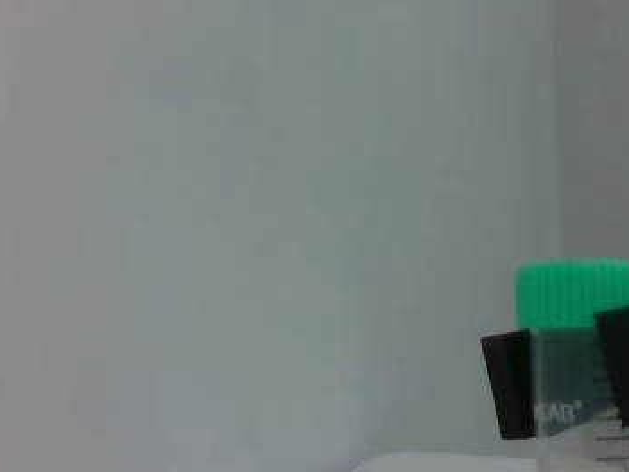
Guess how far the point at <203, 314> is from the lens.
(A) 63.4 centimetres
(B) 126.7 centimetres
A

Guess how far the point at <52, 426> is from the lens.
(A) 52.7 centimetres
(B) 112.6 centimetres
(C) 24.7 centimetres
A

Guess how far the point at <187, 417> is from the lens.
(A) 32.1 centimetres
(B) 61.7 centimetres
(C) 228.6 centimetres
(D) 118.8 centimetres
B

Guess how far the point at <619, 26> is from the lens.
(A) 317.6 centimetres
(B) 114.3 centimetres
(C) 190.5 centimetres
B

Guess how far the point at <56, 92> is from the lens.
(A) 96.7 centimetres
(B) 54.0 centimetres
B

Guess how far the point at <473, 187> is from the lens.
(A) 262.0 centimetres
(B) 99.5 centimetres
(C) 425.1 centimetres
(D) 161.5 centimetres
B

